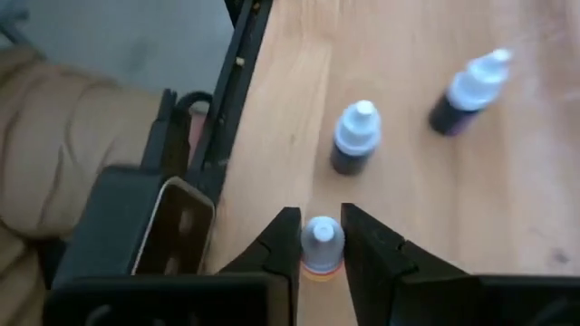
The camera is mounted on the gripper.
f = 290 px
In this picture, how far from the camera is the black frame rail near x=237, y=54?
Depth: 18.3 cm.

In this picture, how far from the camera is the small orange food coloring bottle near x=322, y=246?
Depth: 9.0 cm.

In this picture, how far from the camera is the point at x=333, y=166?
Depth: 14.8 cm.

